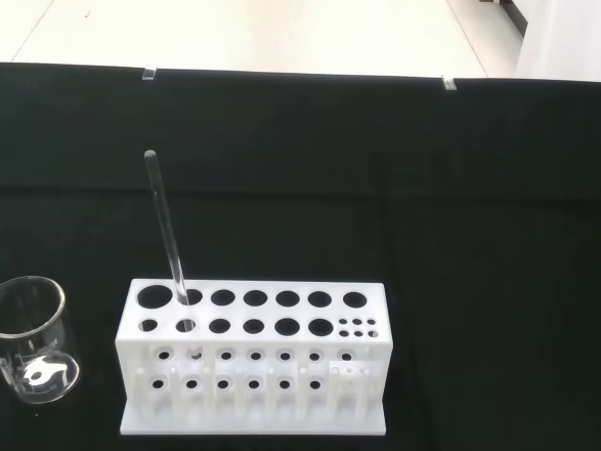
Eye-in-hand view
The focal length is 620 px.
Input: Is the rod at (167, 233) nearer the camera than the spot at pixel (454, 71) is?
A. Yes B. No
Output: A.
Input: Camera distance of the spot at pixel (218, 117)?
A. 1591 mm B. 939 mm
Output: B.
Input: Does the spot at pixel (576, 115) or the spot at pixel (292, 27) sit farther from the camera?
A. the spot at pixel (292, 27) B. the spot at pixel (576, 115)
Output: A.
Input: Do you think the spot at pixel (262, 22) or the spot at pixel (284, 246) is closer to the camera?
A. the spot at pixel (262, 22) B. the spot at pixel (284, 246)
Output: B.
Input: From where this photo was taken, how far away is the spot at pixel (74, 254)?
A. 151 mm B. 70 mm C. 702 mm D. 326 mm
Output: C.
Input: Please determine how far apart the spot at pixel (284, 246) and the rod at (167, 233) are.
A. 263 mm B. 418 mm
Output: A.
Input: Judging from the image, how far is the spot at pixel (576, 115) from the spot at pixel (74, 254)?
A. 509 mm B. 1842 mm C. 781 mm D. 1200 mm
Output: C.
